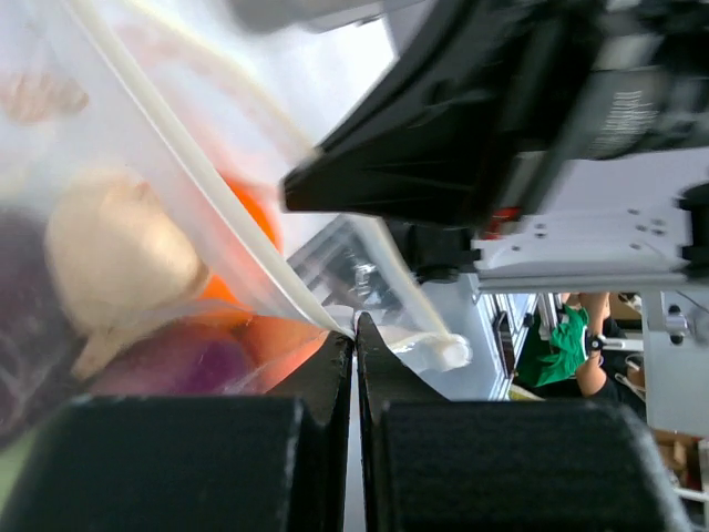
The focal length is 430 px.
> Please compute the straight-line distance between the spot at column 624, row 387 and the spot at column 543, row 372. Measure in millimetres. Tell me briefly.
367 millimetres
> Of the spot at column 516, row 62 and the spot at column 543, row 372, which lies nearer to the camera? Tell me briefly.
The spot at column 516, row 62 is in front.
> How far away does the spot at column 450, row 105 sit from the point where this was shot in millimetres? Tell me briefly.
Close to 148 millimetres.
> Camera distance of the spot at column 514, row 304 in millimetres? Tell me briefly.
The spot at column 514, row 304 sits about 1083 millimetres away.
> Need the closer of the spot at column 329, row 174 and the spot at column 624, row 387 to the camera. Tell me briefly.
Going with the spot at column 329, row 174.
> what depth is the spot at column 497, row 466 at
Measure in millimetres. Tell me briefly.
31 millimetres.
